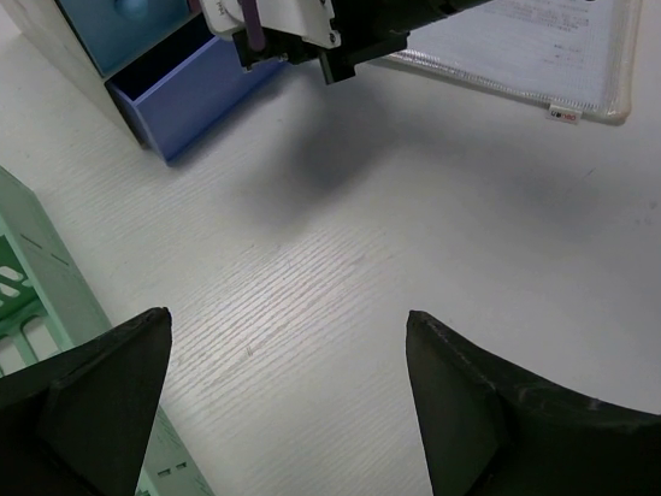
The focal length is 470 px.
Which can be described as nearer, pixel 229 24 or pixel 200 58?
pixel 229 24

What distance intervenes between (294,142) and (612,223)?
0.834 feet

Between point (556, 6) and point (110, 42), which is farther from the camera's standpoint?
point (556, 6)

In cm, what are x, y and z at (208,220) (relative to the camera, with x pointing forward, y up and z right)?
(35.7, 2.1, -9.3)

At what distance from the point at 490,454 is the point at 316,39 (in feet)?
0.710

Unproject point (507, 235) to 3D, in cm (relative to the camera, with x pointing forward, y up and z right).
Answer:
(36.6, 0.9, 13.4)

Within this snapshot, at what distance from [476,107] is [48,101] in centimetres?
35.7

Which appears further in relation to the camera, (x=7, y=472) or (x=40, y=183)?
(x=40, y=183)

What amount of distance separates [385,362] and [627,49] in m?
0.350

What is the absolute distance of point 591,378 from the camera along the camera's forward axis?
1.090 feet

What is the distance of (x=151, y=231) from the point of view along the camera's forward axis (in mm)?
351

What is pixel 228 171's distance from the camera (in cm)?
37.2

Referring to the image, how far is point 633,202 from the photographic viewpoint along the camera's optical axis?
0.382 metres

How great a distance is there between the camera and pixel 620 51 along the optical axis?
0.431 meters

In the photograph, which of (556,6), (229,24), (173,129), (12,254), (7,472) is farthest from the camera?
(556,6)

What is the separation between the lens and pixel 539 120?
15.87 inches

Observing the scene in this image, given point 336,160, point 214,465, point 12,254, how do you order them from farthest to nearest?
point 336,160 > point 214,465 > point 12,254

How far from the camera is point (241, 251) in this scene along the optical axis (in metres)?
0.350

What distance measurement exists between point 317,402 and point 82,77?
28.8 cm

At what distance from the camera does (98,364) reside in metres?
0.096

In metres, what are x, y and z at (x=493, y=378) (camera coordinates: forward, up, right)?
(0.090, -0.025, 0.031)

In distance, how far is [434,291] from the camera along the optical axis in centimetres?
34.7

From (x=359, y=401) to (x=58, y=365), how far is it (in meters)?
0.250
